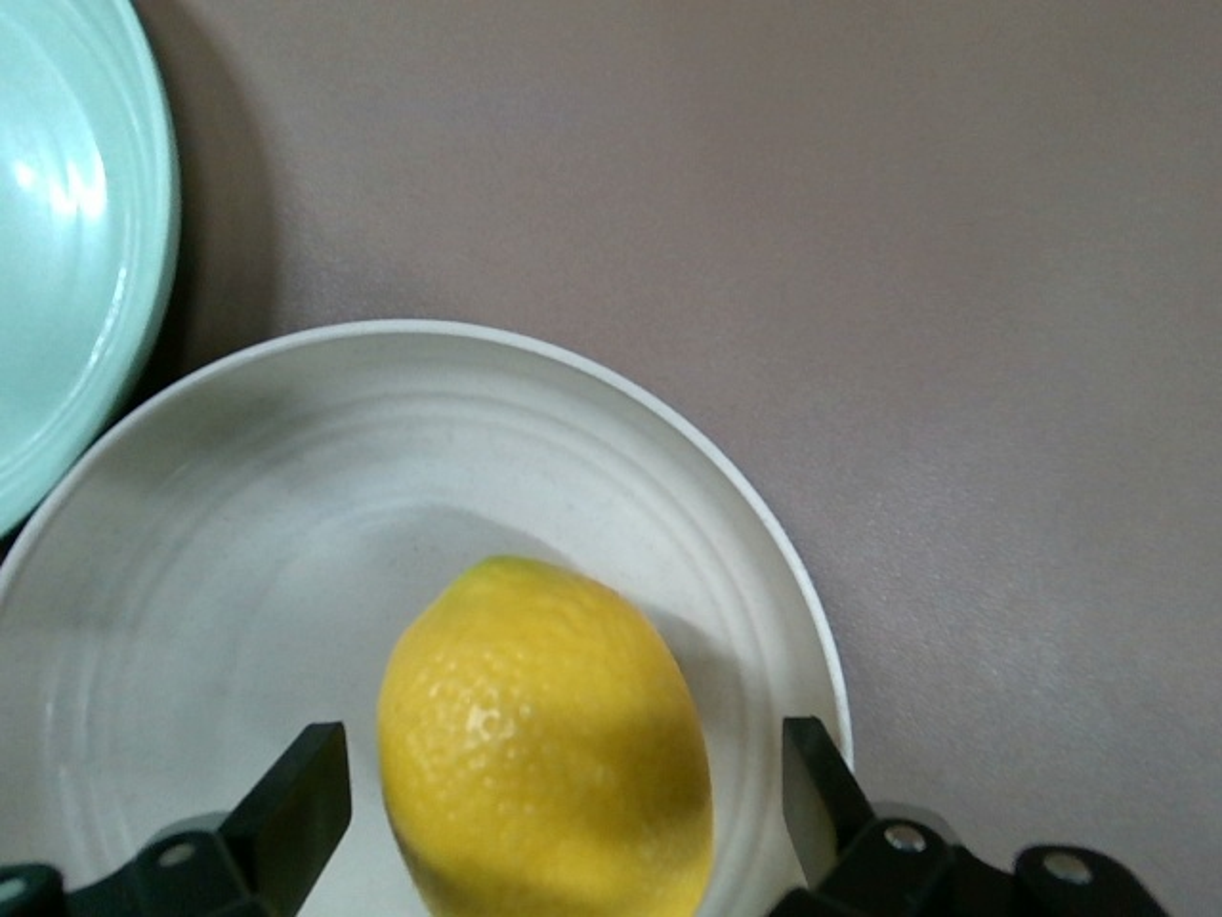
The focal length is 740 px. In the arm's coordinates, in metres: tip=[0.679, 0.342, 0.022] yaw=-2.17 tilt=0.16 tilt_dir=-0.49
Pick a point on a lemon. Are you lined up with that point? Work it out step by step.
Lemon: pixel (545, 761)
Where the gripper would land: (566, 730)
Error right in the image ≈ 0.000 m
Error up in the image ≈ 0.009 m (measured in the arm's xy plane; from this camera angle, the point appears below the landing spot)
Image right, in the arm's axes = (cos(yaw), sin(yaw)) = (cos(-2.17), sin(-2.17)) = (-0.564, -0.826)
Image up, in the arm's axes = (-sin(yaw), cos(yaw)) = (0.826, -0.564)
Move = error right * image right + error up * image up = 0.000 * (-0.564, -0.826) + 0.009 * (0.826, -0.564) = (0.007, -0.005) m
New position = tip + move = (0.679, 0.342) + (0.007, -0.005) = (0.686, 0.337) m
Distance to move = sqrt(0.007^2 + (-0.005)^2) = 0.009 m
Lined up (within 0.02 m)? 0.009 < 0.02, so yes
